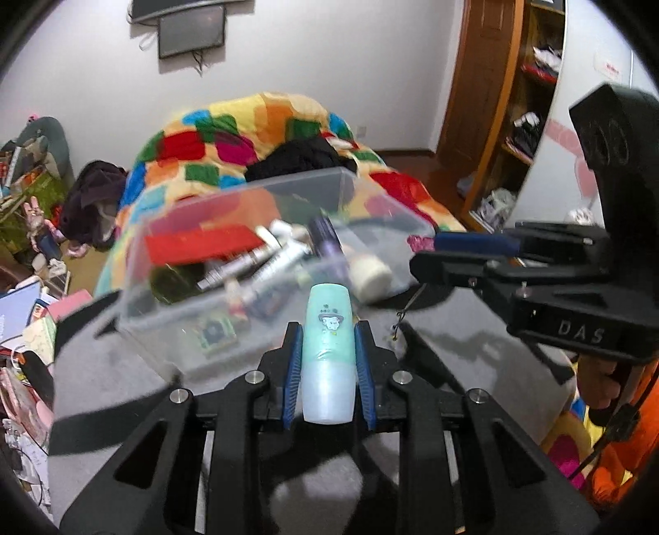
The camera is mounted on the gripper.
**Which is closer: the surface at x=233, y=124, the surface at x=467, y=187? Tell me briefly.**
Looks like the surface at x=233, y=124.

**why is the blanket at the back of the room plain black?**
it isn't plain black, it's a patchwork of bright colours like yellow, red, green and orange.

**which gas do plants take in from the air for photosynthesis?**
carbon dioxide

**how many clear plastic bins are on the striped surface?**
just one

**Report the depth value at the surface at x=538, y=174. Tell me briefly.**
Its depth is about 87.8 centimetres.

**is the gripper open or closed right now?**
mostly closed, gripping something

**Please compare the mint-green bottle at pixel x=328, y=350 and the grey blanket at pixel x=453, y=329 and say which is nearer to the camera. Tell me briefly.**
I'd say the mint-green bottle.

